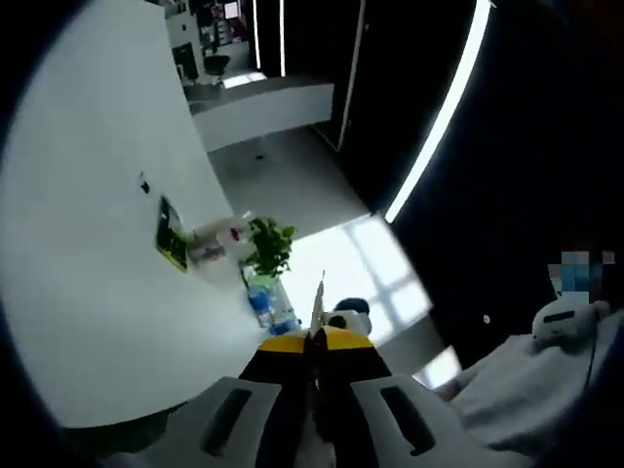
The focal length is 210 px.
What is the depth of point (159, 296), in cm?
24.0
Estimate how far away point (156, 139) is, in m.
0.357
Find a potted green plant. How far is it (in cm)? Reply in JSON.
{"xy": [271, 239], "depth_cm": 116.7}
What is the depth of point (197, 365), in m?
0.251
